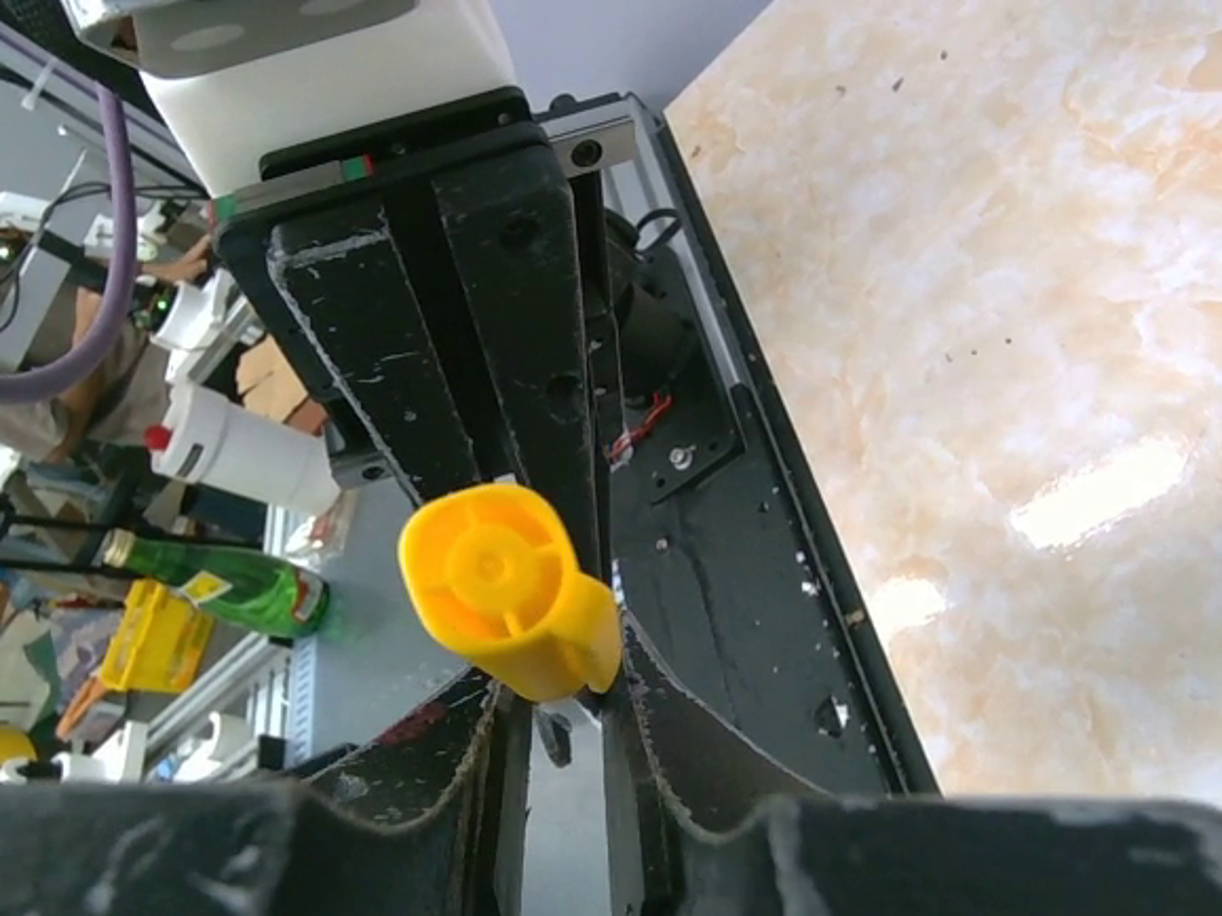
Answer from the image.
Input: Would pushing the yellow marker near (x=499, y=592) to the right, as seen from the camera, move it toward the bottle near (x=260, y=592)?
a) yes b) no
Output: b)
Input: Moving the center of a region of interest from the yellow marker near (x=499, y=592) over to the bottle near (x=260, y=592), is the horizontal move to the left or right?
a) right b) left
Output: b)
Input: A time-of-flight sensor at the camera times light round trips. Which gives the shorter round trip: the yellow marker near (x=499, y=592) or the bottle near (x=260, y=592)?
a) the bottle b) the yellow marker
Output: b)
